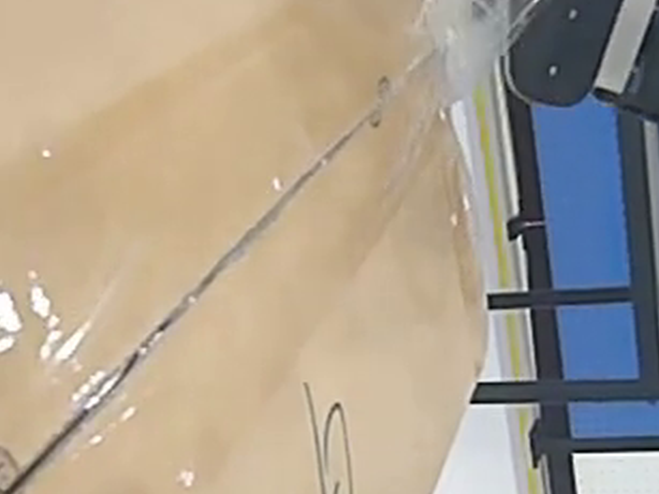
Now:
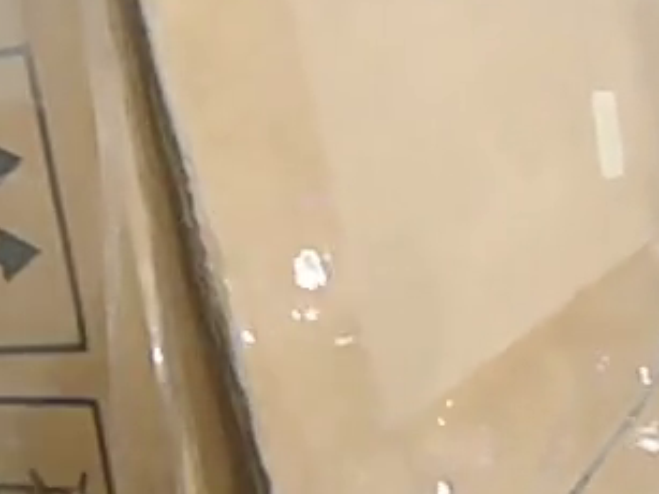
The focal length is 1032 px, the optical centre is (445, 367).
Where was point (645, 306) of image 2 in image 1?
[284, 89]
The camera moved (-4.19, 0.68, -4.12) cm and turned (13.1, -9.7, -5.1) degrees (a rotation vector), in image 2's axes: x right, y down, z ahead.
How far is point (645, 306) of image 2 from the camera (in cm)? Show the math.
Same point in image 1: (284, 89)
Lens distortion: small
With the camera's turn undone = (284, 89) rotated by (-13.1, 9.7, 5.1) degrees = (477, 328)
Disparity in x = 477 - 645 = -168 px
Pixels from centre = 477 - 445 = 32 px
Depth = (focal length · move right - pixels from centre · move ahead) / disparity = (1032 · (-4.19) - 32 · (-4.12)) / (-168) = (-4324.08 - (-131.84)) / (-168) = -4192.24 / (-168) = 25.0 cm
